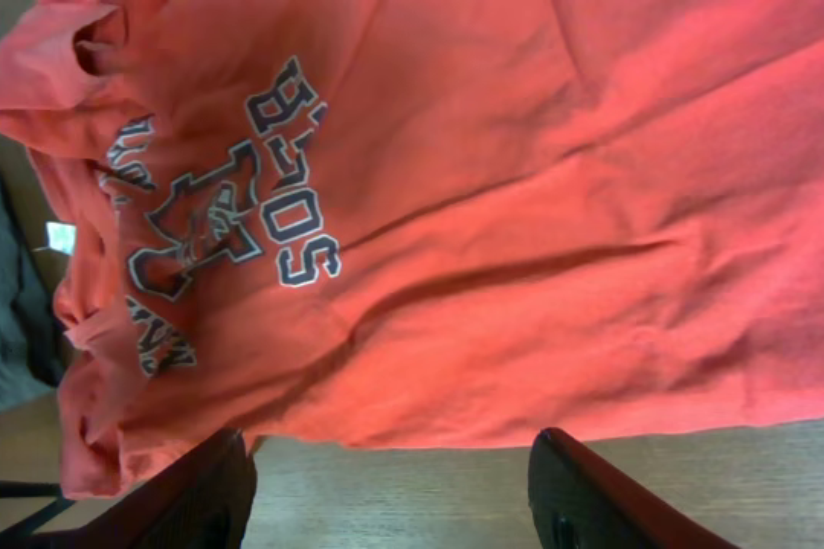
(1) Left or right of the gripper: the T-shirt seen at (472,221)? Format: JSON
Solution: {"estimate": "right"}
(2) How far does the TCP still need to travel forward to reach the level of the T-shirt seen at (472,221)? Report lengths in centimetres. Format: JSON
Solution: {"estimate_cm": 19.2}
